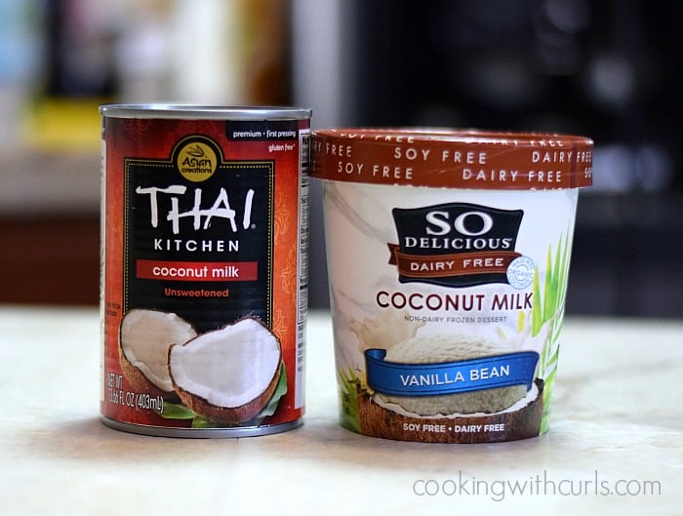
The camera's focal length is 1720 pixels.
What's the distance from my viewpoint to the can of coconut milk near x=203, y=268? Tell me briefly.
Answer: Close to 0.598 m.
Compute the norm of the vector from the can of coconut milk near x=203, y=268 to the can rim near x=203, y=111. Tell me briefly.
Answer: I get 0.054 m.
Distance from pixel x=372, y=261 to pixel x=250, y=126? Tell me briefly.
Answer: Roughly 0.064 m.
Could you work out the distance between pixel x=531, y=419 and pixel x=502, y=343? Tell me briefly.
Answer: Roughly 0.034 m.
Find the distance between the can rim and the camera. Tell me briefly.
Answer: Its depth is about 0.593 m.
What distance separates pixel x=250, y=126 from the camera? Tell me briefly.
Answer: Close to 0.597 m.
